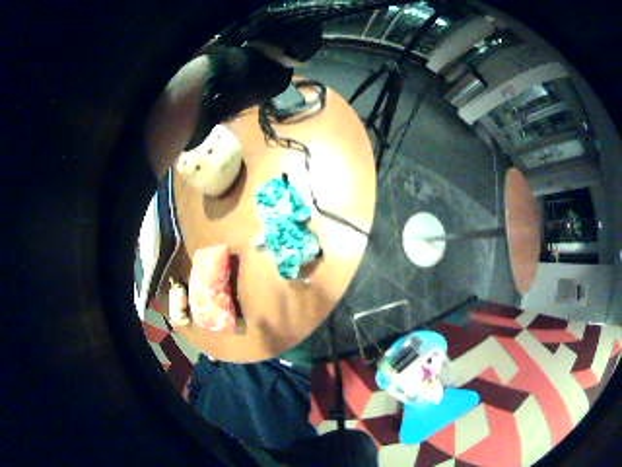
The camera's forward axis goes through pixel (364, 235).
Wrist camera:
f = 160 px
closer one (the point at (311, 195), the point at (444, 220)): The point at (311, 195).
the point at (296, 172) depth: 27 cm.
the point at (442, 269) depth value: 126 cm.
